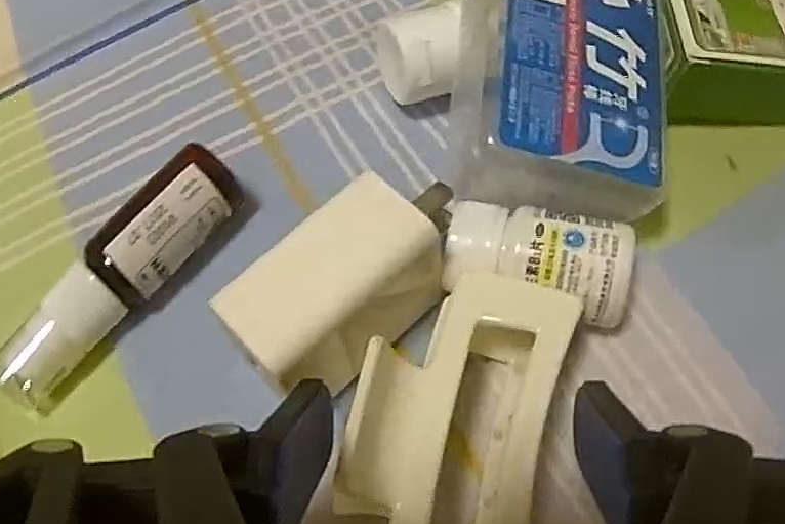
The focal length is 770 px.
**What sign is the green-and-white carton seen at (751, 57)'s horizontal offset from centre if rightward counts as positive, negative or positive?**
Positive

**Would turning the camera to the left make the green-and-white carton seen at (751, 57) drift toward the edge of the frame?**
Yes

